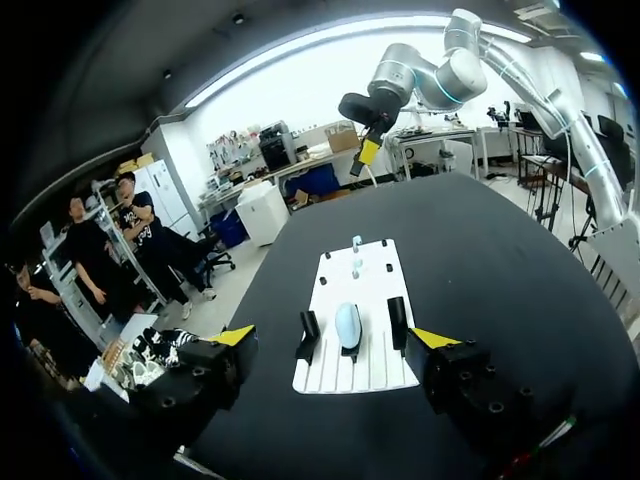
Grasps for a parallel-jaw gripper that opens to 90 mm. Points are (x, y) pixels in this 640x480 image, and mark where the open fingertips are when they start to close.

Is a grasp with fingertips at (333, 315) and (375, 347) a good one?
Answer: Yes

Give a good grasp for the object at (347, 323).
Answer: [[333, 335], [369, 333]]

